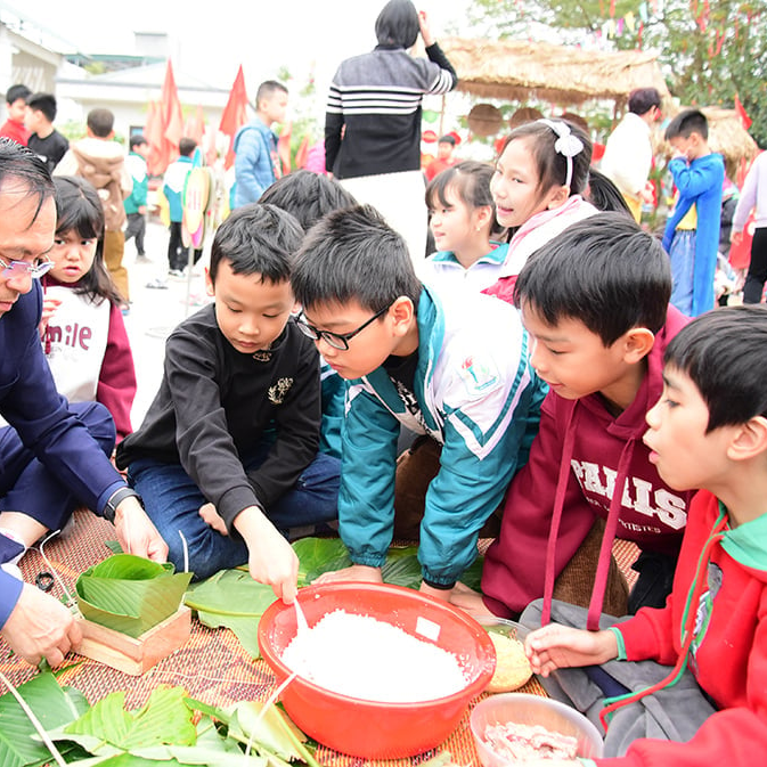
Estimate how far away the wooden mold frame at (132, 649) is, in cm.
160.3
